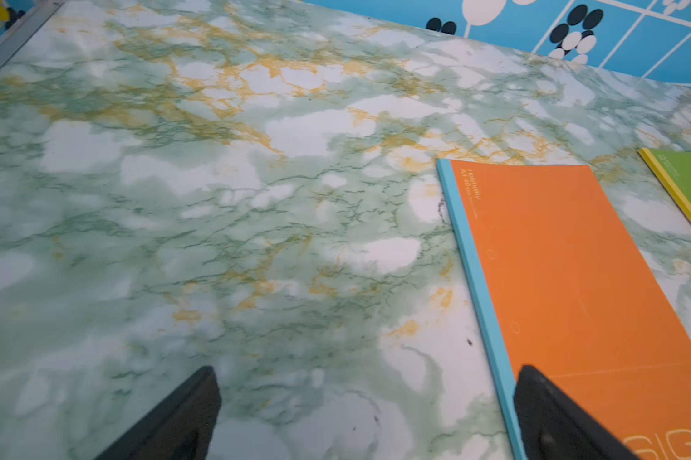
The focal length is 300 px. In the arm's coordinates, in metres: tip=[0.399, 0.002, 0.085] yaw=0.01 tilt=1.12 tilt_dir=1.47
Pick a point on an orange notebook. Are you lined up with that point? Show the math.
Orange notebook: pixel (580, 317)
Where the gripper would land if it went straight down: (326, 409)
Error right in the picture ≈ 0.171 m
Error up in the picture ≈ 0.052 m
Picture right, in the arm's axes = (cos(yaw), sin(yaw)) = (cos(0.01), sin(0.01)) = (1.000, 0.010)
Picture up, in the arm's axes = (-sin(yaw), cos(yaw)) = (-0.010, 1.000)
Move = error right · picture right + error up · picture up = 0.171 · (1.000, 0.010) + 0.052 · (-0.010, 1.000) = (0.170, 0.054) m
Target = tip + move = (0.399, 0.002) + (0.170, 0.054) = (0.569, 0.056) m
Length of the move = √(0.170² + 0.054²) = 0.178 m
Lined up (within 0.02 m)? 0.178 ≥ 0.02, so no
